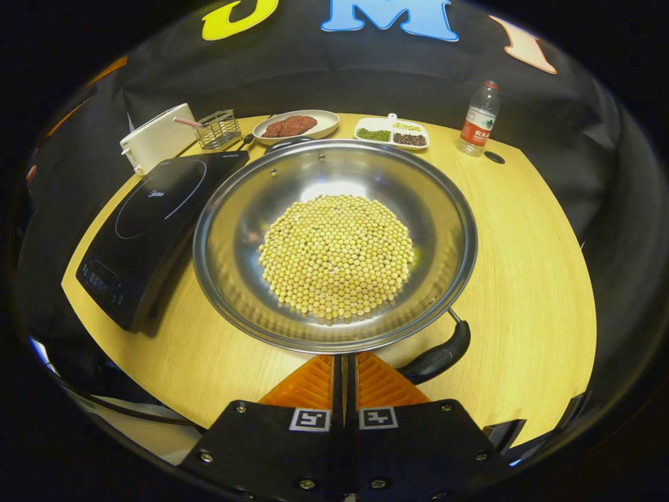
Between the spot at pixel 520,189 and the spot at pixel 361,205, the one that lies farther from the camera is the spot at pixel 520,189.
When the spot at pixel 283,95 and the spot at pixel 163,281 are compared by camera distance, the farther is the spot at pixel 283,95.
The spot at pixel 325,112 is at a depth of 484 mm.
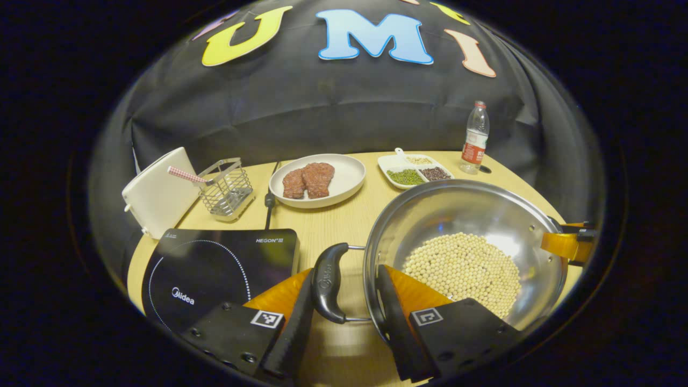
Between the spot at pixel 212,284 and the spot at pixel 387,172, the one that lies farther from the camera is the spot at pixel 387,172.
When the spot at pixel 277,138 and the spot at pixel 405,181 are compared by camera distance, the farther is the spot at pixel 277,138.
The spot at pixel 380,73 is at a depth of 356 mm.
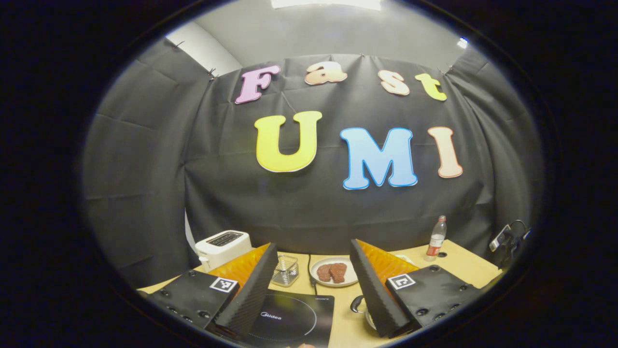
Between the spot at pixel 348,216 and the spot at pixel 291,272, the one that lies farther from the camera is the spot at pixel 348,216.
The spot at pixel 389,138 is at a depth of 641 mm.
